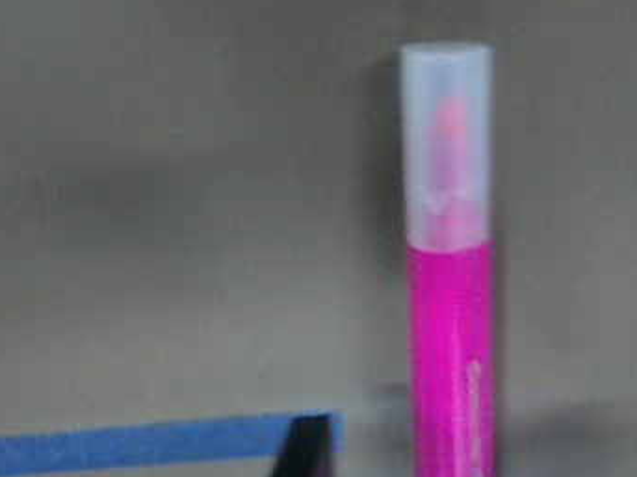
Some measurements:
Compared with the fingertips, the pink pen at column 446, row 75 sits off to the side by 1 cm left.
